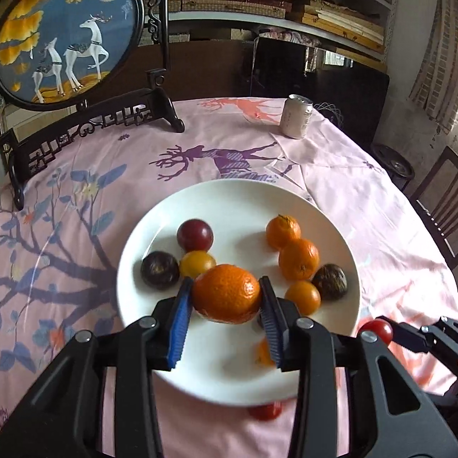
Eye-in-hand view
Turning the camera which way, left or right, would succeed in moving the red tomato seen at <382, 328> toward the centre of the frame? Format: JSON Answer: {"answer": "right"}
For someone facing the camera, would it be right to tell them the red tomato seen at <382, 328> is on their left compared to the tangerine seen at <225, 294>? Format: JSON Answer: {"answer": "yes"}
